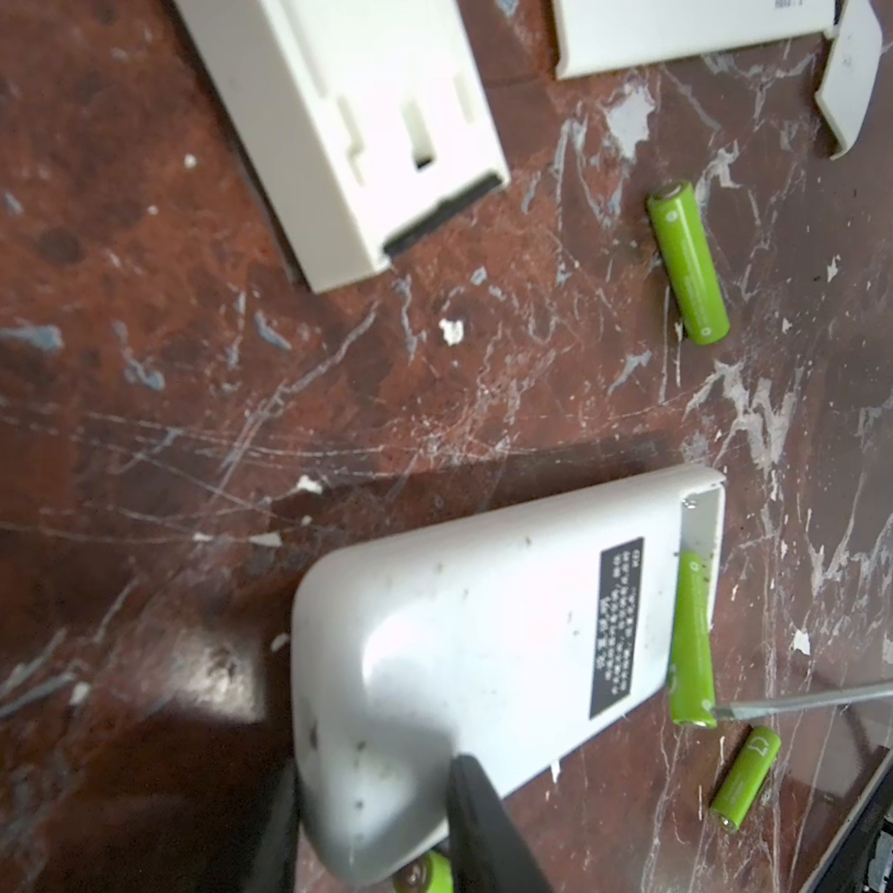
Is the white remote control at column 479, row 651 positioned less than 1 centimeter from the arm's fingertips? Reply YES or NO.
NO
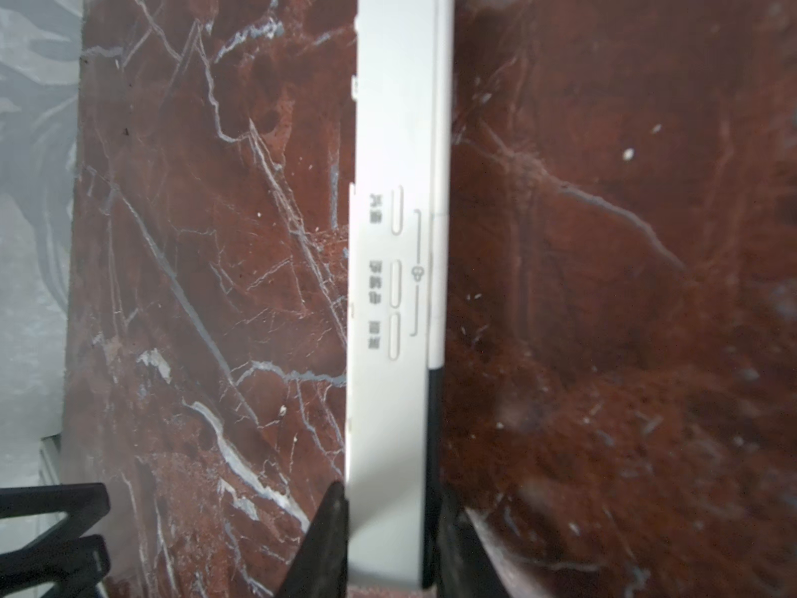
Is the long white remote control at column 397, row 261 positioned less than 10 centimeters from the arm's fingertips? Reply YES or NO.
YES
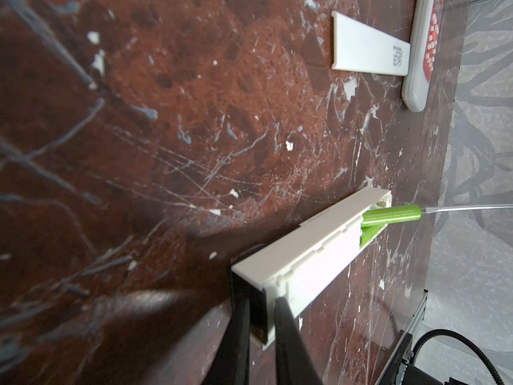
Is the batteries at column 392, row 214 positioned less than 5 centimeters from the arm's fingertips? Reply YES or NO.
NO
